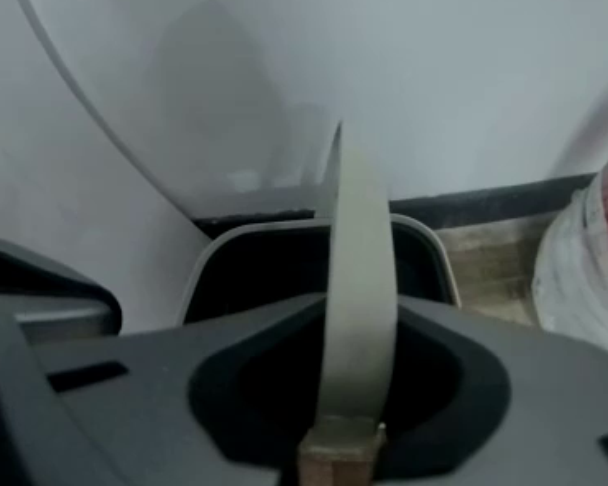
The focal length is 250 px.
The z-distance from the camera to pixel (493, 64) is 14.4 centimeters.
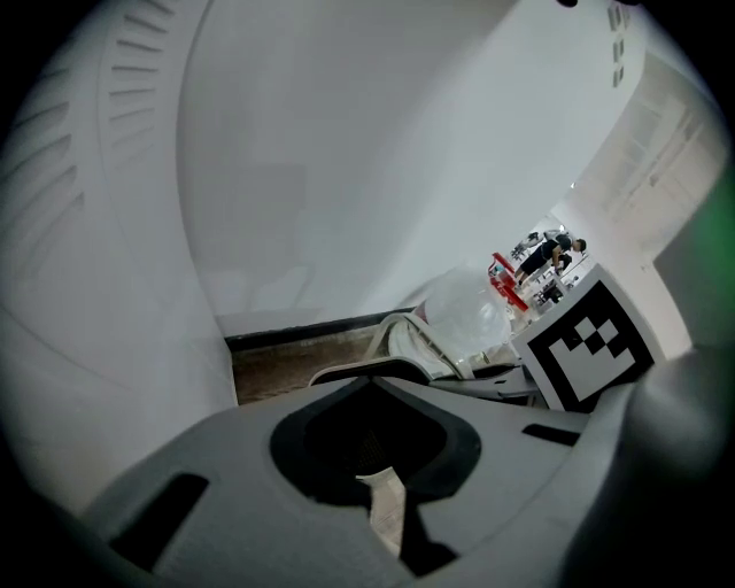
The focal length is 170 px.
The z-distance from the camera to the container at (391, 343) is 69.9 centimeters.
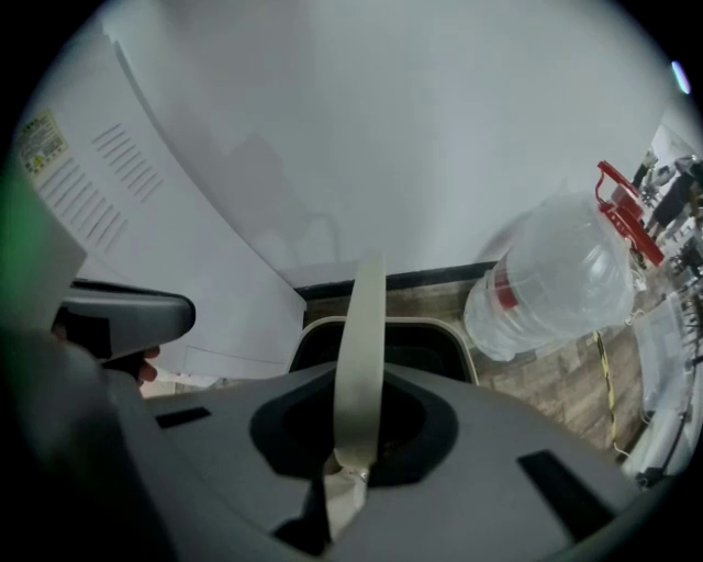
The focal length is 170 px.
The z-distance from the camera to pixel (258, 262) is 37.7 centimeters.
